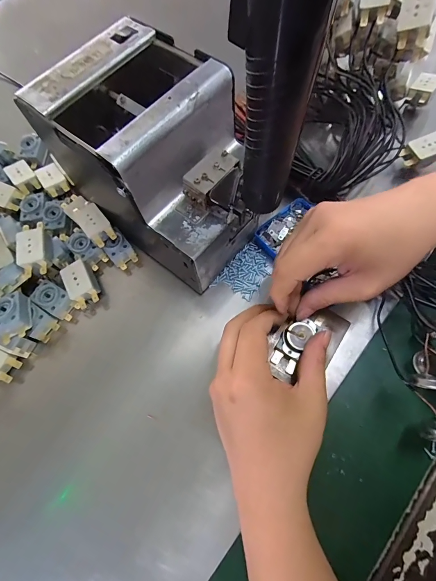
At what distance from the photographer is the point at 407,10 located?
277 mm

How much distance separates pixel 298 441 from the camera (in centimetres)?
21.0

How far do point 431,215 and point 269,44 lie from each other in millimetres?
159

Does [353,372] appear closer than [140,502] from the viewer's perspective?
Yes

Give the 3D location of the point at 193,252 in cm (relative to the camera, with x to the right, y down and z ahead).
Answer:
(-2.0, -3.1, 24.4)

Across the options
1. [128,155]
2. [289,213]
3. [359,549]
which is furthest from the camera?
[289,213]

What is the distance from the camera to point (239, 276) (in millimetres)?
317

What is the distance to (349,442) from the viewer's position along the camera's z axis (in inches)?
10.88

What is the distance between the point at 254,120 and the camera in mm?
181

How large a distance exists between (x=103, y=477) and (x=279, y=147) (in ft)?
1.24

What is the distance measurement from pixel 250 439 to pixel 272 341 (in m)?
0.09

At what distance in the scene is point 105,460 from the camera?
347mm

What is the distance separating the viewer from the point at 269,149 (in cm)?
19.4

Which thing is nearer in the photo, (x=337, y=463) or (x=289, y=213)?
(x=337, y=463)

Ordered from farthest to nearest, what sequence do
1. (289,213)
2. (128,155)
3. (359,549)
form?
(289,213) → (359,549) → (128,155)

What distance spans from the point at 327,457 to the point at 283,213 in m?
0.25

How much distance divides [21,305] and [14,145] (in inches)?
9.37

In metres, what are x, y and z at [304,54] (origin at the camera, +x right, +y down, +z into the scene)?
(0.040, -0.111, 0.139)

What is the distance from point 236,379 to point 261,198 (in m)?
0.14

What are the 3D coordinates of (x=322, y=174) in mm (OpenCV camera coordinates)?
(111, -122, 315)

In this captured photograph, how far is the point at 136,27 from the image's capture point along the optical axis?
254 mm

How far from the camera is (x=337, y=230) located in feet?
0.63

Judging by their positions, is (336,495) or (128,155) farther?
(336,495)
